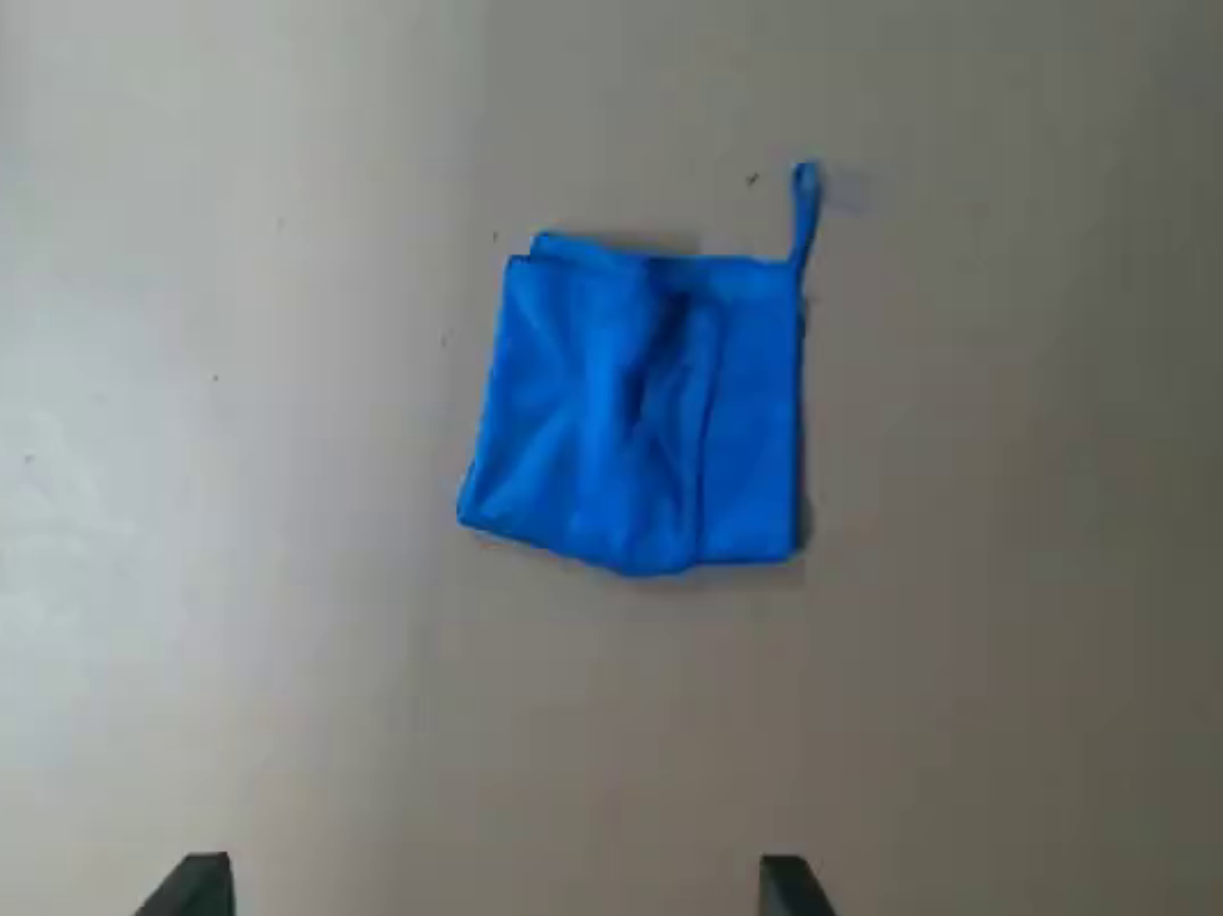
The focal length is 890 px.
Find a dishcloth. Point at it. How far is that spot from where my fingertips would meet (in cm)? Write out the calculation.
Where the fingertips would meet: pixel (502, 864), depth ≈ 15.6 cm
Dishcloth: pixel (641, 400), depth ≈ 41.7 cm
Forward = object depth - fingertip depth = 41.7 - 15.6 = 26.1 cm
Right of the fingertips ≈ 5.1 cm
Down from the fingertips ≈ -12.6 cm
Straight-line distance = √(forward² + right² + down²) = √(26.1² + 5.1² + (-12.6)²) = 29.4 cm
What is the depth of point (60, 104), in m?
0.411
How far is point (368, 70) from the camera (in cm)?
40.4
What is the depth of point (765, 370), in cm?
42.6
